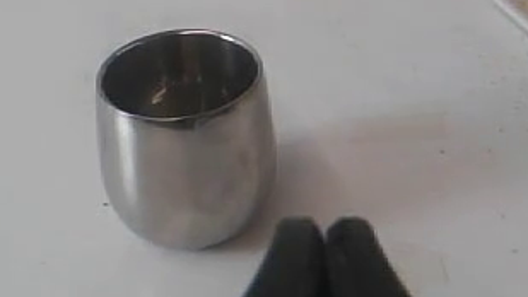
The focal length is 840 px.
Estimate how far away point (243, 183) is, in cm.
33.9
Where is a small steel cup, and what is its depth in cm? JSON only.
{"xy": [185, 137], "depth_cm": 31.3}
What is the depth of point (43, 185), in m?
0.389
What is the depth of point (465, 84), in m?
0.459
